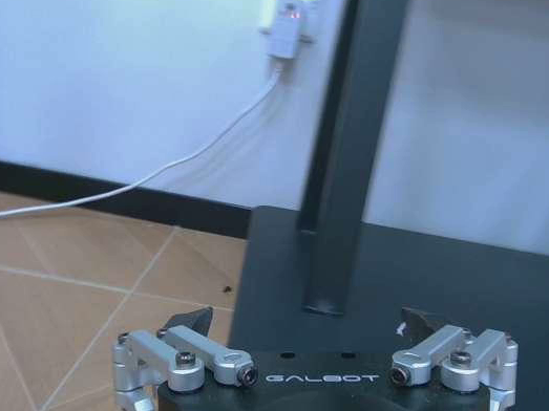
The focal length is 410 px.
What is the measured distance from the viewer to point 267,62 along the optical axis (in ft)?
2.10

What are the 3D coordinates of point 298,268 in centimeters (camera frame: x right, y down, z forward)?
(2.9, 7.5, 47.7)

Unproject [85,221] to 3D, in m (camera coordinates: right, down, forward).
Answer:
(-0.317, 0.028, 0.701)

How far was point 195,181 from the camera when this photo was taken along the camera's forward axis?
71.8 cm

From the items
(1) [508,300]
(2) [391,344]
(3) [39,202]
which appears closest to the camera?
(2) [391,344]

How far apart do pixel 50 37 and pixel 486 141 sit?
2.296 feet

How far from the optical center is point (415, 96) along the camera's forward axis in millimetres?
642

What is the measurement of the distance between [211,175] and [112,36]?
0.846 feet

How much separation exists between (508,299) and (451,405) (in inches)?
18.34

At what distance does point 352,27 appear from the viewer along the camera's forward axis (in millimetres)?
483

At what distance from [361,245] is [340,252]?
0.20 metres

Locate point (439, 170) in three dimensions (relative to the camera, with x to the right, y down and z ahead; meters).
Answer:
(0.273, -0.058, 0.675)

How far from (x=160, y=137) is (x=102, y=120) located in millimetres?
96

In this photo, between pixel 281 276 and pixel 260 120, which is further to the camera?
pixel 260 120

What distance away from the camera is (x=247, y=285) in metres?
0.43

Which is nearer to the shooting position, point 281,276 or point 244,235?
point 281,276

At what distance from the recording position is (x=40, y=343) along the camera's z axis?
16.49 inches

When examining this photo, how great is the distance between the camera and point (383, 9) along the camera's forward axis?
0.35 m

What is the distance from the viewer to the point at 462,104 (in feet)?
2.10

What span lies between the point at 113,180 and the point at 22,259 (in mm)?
207

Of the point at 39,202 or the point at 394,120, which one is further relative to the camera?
the point at 39,202

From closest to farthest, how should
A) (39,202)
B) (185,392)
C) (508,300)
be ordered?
(185,392) < (508,300) < (39,202)

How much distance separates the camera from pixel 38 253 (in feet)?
1.91
